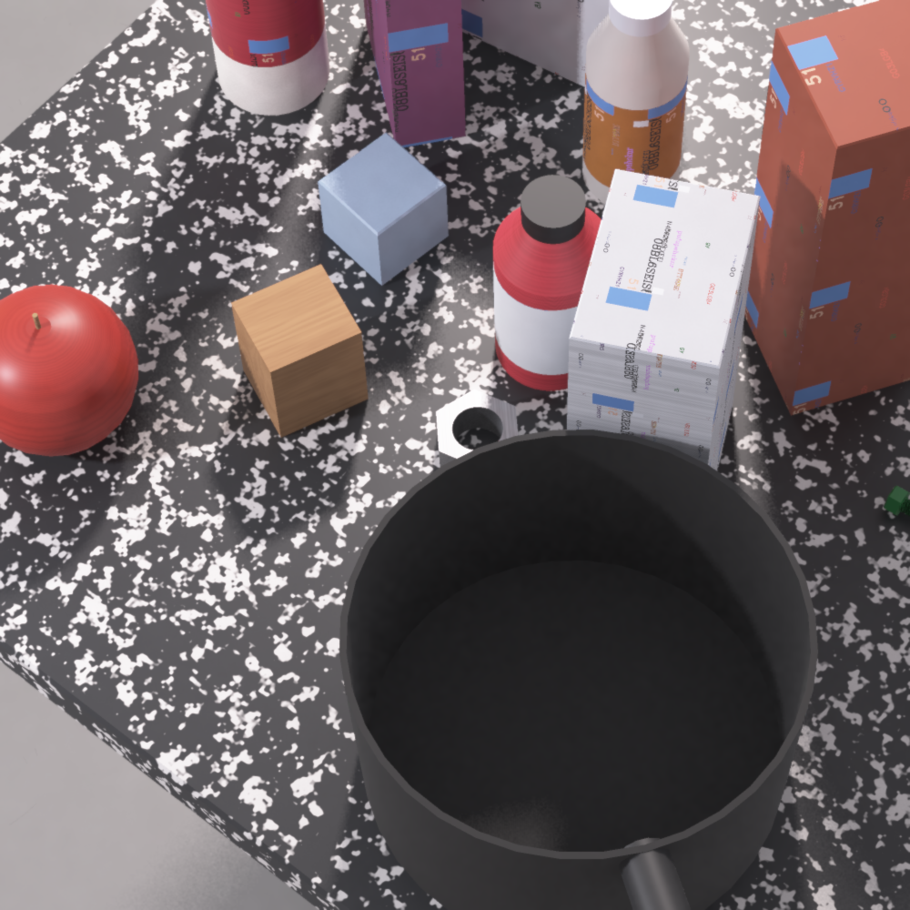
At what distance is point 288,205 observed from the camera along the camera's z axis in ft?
4.33

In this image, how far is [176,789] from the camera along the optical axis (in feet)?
3.84

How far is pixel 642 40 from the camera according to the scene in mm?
1215

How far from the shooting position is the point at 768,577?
111.4 centimetres

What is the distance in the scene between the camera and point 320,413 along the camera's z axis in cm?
125.0

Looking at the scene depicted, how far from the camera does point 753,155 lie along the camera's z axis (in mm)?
1330

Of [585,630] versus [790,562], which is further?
[585,630]

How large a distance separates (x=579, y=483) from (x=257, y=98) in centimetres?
32.1

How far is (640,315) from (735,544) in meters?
0.12

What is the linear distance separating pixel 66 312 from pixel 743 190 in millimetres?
360

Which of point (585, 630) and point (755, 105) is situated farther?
point (755, 105)

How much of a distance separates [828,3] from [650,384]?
1.266 ft

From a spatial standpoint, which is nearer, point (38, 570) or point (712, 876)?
point (712, 876)

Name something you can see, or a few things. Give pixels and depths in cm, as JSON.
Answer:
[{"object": "cube", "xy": [384, 208], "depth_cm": 126.2}, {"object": "bottle", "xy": [634, 94], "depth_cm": 123.2}]

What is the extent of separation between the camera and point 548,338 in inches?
48.00

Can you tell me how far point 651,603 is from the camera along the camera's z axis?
1.19m

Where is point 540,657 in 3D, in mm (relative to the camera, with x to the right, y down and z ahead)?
(40, 94, 1182)

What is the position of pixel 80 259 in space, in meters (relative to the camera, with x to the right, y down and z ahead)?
(-0.192, -0.100, 1.307)
